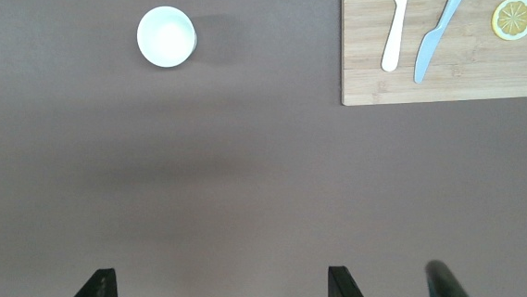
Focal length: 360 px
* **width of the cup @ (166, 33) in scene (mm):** 76
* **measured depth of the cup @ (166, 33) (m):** 0.48
